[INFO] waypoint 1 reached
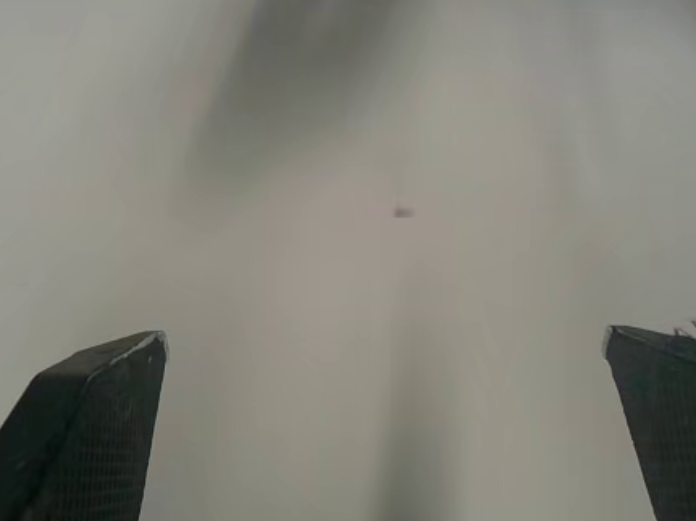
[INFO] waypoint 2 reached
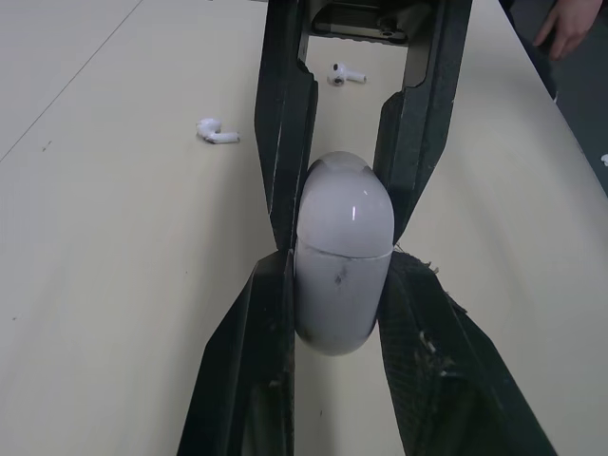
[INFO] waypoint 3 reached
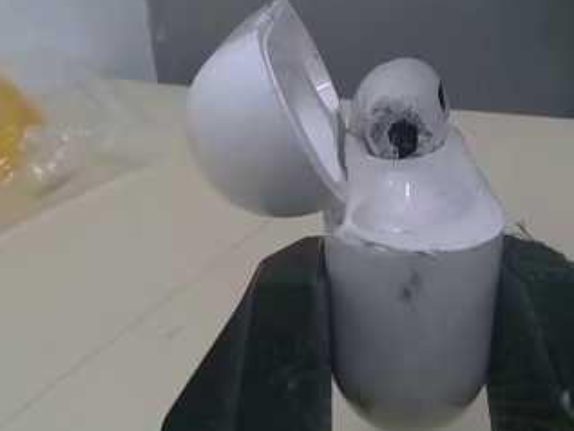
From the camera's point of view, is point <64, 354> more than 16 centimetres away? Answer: Yes.
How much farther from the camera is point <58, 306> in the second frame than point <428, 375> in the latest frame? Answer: 10.1 centimetres.
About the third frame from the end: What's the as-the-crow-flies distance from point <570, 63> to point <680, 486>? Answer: Roughly 23.7 centimetres.
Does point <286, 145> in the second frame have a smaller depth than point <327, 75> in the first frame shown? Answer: Yes.
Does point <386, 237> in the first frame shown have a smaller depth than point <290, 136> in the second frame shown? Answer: No.
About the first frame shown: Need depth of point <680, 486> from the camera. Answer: Roughly 7.8 centimetres.
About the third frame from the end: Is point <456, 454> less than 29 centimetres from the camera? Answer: Yes.
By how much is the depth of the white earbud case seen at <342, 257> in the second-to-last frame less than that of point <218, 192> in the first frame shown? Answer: 12.0 centimetres.
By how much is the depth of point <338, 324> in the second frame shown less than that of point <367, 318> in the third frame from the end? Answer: 9.9 centimetres.
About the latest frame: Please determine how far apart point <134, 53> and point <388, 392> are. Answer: Roughly 82.6 centimetres.
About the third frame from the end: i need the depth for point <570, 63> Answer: Roughly 27.9 centimetres.
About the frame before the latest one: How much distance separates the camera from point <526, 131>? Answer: Roughly 26.9 centimetres.
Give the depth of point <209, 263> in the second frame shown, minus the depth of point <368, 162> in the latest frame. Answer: 11.6 centimetres.
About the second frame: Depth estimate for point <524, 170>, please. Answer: Roughly 24.3 centimetres.
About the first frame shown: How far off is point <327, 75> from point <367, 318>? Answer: Roughly 10.7 centimetres.
